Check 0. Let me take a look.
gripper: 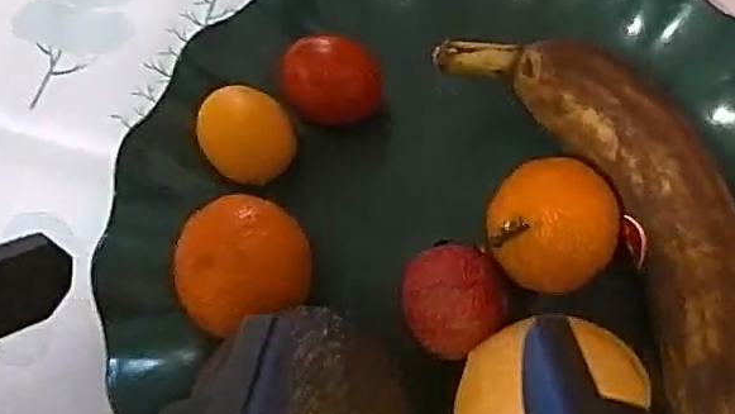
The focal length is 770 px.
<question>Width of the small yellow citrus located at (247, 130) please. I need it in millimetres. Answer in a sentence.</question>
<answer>The width of the small yellow citrus located at (247, 130) is 39 mm.</answer>
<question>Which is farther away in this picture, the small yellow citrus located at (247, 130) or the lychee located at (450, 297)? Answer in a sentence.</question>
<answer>For the small yellow citrus located at (247, 130) versus the lychee located at (450, 297), the deeper object is the small yellow citrus.</answer>
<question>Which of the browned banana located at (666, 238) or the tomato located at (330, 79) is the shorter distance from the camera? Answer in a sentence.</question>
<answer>Of the browned banana located at (666, 238) and the tomato located at (330, 79), the one in front from the camera's view is the browned banana.</answer>
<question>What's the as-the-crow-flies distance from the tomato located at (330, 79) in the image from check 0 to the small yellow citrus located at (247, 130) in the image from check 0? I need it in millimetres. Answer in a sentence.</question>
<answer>The distance of the tomato located at (330, 79) in the image from check 0 from the small yellow citrus located at (247, 130) in the image from check 0 is about 34 mm.</answer>
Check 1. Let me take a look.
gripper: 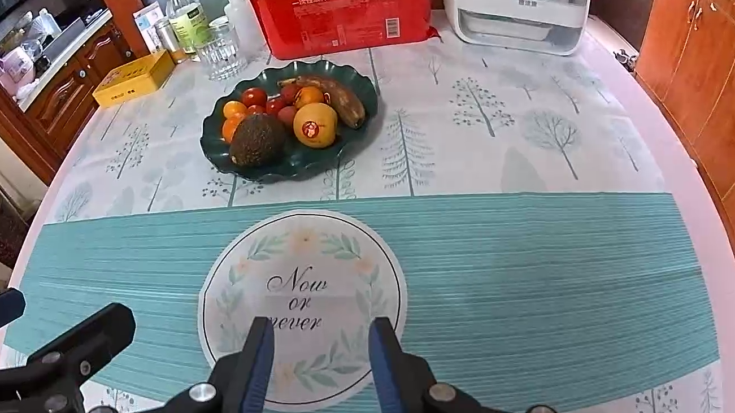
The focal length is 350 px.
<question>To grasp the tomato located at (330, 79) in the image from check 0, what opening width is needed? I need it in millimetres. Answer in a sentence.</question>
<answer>The tomato located at (330, 79) in the image from check 0 measures 36 mm across.</answer>
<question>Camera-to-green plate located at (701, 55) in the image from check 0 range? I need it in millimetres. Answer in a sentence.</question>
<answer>The green plate located at (701, 55) in the image from check 0 has a depth from the camera of 248 mm.</answer>
